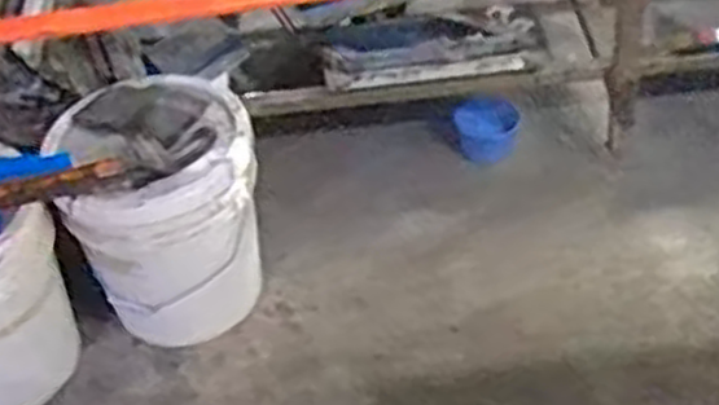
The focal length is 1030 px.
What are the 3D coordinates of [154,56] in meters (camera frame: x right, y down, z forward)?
(-0.363, -0.260, 1.824)

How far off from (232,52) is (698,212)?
90.4cm

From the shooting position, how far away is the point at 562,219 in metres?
1.792

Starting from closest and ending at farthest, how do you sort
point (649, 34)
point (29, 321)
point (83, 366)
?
point (29, 321) → point (83, 366) → point (649, 34)

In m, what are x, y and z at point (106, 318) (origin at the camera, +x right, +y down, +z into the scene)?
(-0.395, 0.182, 1.630)

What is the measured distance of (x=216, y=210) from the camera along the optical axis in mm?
1539

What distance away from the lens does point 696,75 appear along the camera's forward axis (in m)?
1.825

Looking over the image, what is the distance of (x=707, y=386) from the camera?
159.8 centimetres

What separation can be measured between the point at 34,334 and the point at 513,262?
77.0 cm

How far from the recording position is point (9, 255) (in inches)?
56.29

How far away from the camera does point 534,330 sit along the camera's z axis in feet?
5.438

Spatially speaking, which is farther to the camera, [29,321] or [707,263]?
[707,263]

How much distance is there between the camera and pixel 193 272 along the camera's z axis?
159.9 centimetres

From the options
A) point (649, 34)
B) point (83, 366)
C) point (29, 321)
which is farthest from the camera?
point (649, 34)

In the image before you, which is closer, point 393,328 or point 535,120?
point 393,328

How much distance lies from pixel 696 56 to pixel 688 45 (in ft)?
0.077

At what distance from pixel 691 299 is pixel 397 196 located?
1.788 ft

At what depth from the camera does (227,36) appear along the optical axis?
184.5cm

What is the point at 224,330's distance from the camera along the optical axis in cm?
172.3

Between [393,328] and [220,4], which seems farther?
[393,328]

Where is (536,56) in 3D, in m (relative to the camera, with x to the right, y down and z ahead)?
(0.319, -0.263, 1.832)

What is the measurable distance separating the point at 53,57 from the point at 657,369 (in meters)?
1.108

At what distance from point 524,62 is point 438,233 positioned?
34.9 centimetres
